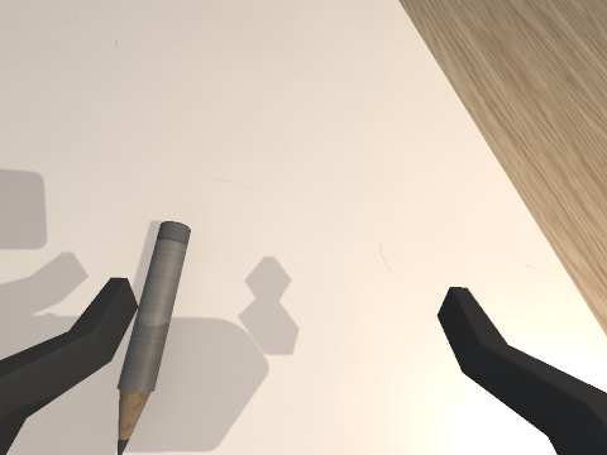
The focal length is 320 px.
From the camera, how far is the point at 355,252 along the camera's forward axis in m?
0.18

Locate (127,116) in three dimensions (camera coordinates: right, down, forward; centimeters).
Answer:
(-10.8, -6.8, 19.1)

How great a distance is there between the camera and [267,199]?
0.18 m

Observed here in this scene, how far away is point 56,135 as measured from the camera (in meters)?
0.18

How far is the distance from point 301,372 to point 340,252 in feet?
0.21

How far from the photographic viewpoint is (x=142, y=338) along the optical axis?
13.6 cm

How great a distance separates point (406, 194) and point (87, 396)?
0.628 feet

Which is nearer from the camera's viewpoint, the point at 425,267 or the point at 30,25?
the point at 425,267

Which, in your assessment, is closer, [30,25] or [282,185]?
[282,185]

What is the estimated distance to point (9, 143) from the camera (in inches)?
6.94

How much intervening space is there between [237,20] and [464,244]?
0.21m

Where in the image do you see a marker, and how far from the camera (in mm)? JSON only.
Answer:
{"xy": [151, 326], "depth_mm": 138}

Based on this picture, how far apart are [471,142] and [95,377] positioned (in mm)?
246

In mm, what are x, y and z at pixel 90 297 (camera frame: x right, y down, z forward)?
(-105, 35, 153)

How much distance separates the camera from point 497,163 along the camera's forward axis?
208 mm

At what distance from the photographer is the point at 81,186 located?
0.17 meters

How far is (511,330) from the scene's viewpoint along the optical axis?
0.564ft
